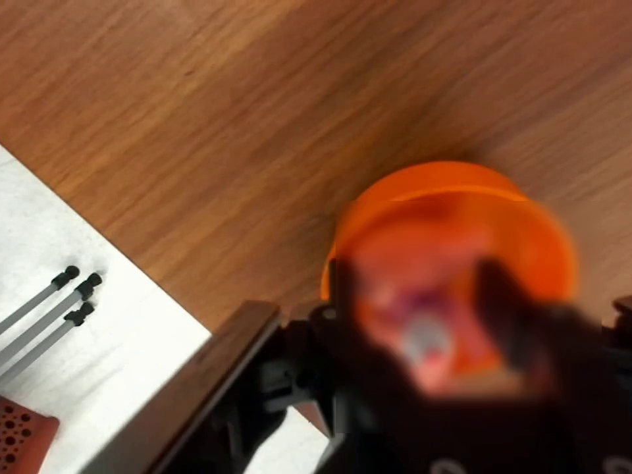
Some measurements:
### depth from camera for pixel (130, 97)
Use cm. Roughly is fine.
17

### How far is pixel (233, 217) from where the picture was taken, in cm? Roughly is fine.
19

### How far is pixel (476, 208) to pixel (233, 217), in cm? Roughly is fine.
9

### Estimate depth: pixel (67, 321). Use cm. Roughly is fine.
113

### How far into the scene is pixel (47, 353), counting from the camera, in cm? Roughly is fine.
124

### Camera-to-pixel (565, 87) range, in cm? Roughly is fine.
16

